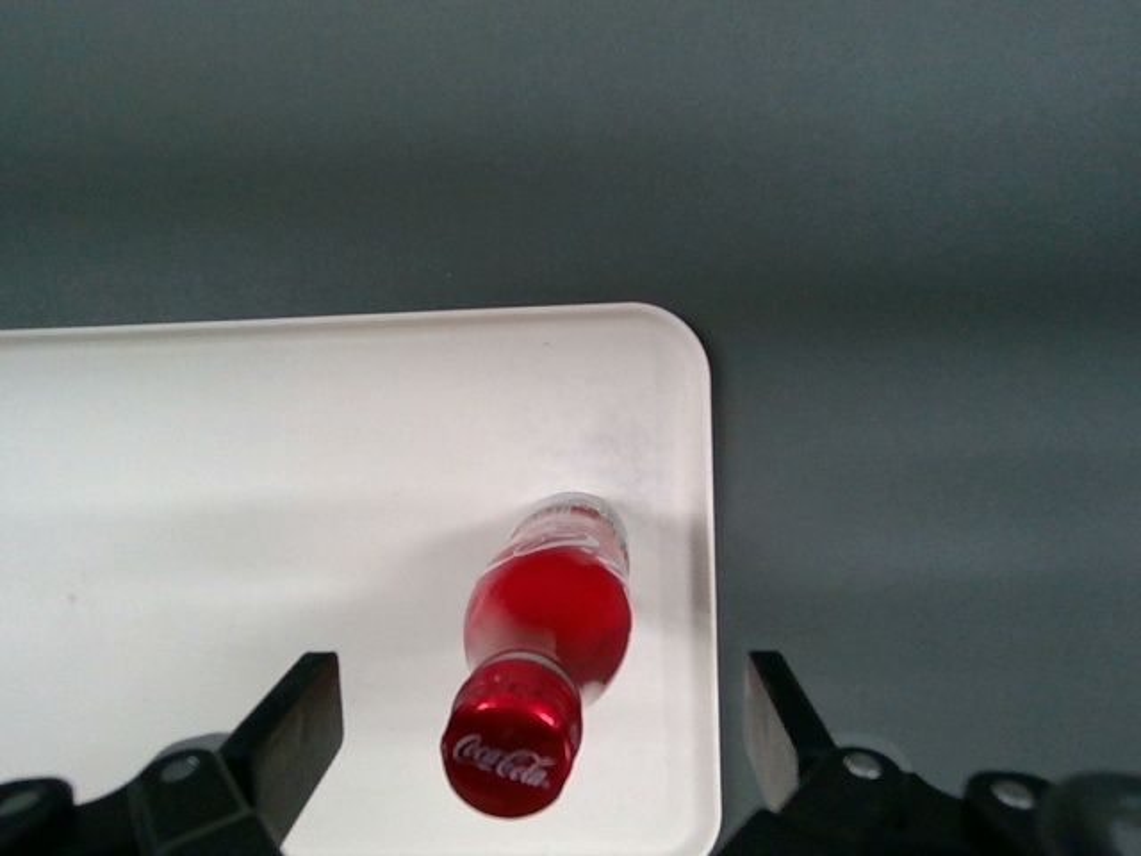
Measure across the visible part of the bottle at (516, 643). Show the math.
Actual span ≈ 4.2 cm
Endpoints: (465, 619), (604, 684)
Span in the image = √((604 - 465)² + (684 - 619)²) = 153 px
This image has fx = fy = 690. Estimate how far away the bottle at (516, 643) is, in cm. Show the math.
Distance from the camera = focal length · actual span / span in the image = 690 · 4.2 / 153 = 18.9 cm
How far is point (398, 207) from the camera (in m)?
0.313
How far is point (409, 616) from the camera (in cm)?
32.3
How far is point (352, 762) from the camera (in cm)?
32.7
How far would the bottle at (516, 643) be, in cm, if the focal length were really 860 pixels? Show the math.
Distance from the camera = focal length · actual span / span in the image = 860 · 4.2 / 153 = 23.6 cm
